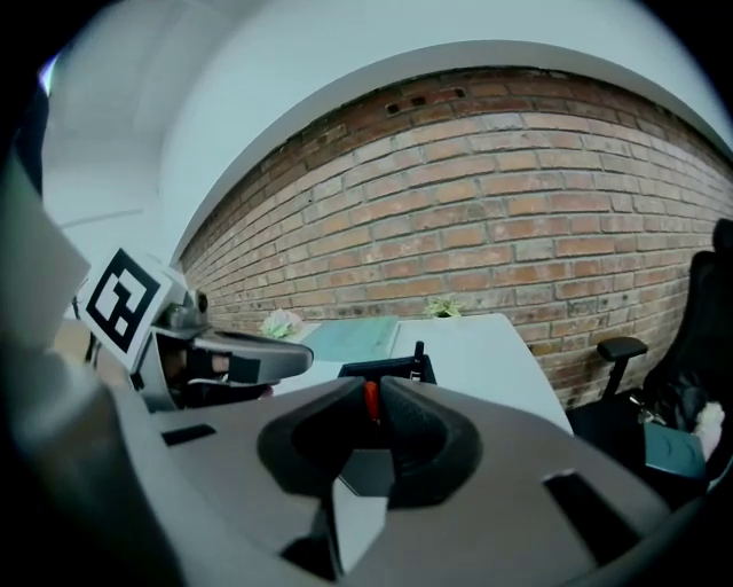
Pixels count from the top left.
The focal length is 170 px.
Seen from the camera, which is farther off, the thin red marker at (370, 401) or the spot at pixel (222, 321)?
[A] the spot at pixel (222, 321)
[B] the thin red marker at (370, 401)
A
What's the range from the camera to the spot at pixel (375, 182)?
[A] 20.6 centimetres
[B] 44.2 centimetres
[C] 9.6 centimetres
B
What's the distance to the spot at pixel (335, 375) from the camera position?
[A] 32.5 centimetres
[B] 70.7 centimetres
A
Checking: how far is the spot at pixel (499, 170) from my camera right now?
[A] 120.7 centimetres
[B] 234.4 centimetres
[C] 32.0 centimetres
[D] 62.2 centimetres
C
What's the distance between the spot at pixel (222, 321) and the thin red marker at (370, 401)?
[A] 149.9 centimetres
[B] 95.7 centimetres
A
how far between the spot at pixel (511, 169) and the spot at pixel (356, 344)
[A] 35.2 centimetres
[B] 57.4 centimetres
[C] 13.3 centimetres
[D] 21.6 centimetres
B
Is it the case that the spot at pixel (270, 161) is closer to the camera than the spot at pixel (511, 169)?
[A] No
[B] Yes
A
